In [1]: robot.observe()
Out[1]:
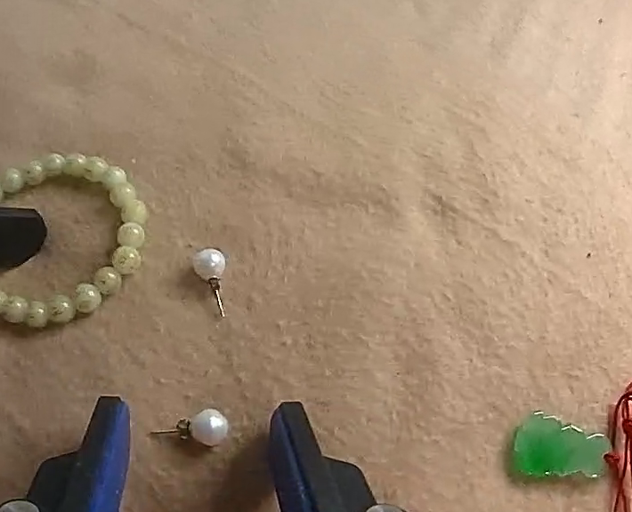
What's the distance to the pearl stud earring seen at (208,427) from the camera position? about 12.4 centimetres
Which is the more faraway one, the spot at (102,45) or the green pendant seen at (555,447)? the spot at (102,45)
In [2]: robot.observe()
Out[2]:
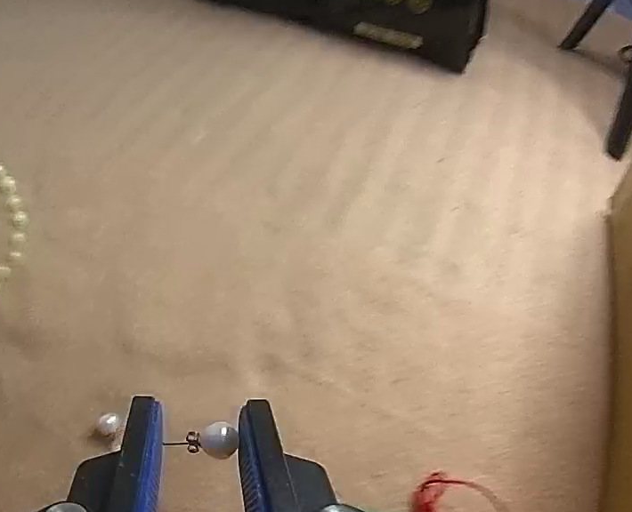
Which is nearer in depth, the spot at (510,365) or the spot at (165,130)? the spot at (510,365)
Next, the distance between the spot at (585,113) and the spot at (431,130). about 13.4 centimetres
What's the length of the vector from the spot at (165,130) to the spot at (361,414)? about 20.0 centimetres
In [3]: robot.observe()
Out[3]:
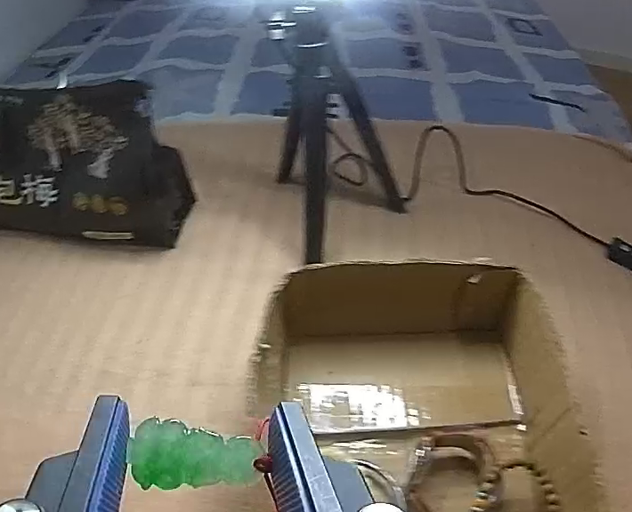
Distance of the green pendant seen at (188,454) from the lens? about 11.3 centimetres
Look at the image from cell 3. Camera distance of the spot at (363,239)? about 46.7 centimetres
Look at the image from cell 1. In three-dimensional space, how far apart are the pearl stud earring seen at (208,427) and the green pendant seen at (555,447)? about 9.2 centimetres
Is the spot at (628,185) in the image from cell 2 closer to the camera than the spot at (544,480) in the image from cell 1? nope
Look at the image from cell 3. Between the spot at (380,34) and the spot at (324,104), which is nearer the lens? the spot at (324,104)
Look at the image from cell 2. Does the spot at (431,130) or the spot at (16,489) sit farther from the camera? the spot at (431,130)
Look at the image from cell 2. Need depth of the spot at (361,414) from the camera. about 21.3 centimetres
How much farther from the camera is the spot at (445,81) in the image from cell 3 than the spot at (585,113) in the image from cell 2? 36.2 centimetres
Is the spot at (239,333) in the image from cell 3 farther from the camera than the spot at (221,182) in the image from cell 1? yep
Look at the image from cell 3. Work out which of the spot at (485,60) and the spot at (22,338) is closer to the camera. the spot at (22,338)
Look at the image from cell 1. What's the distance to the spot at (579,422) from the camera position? about 13.7 centimetres
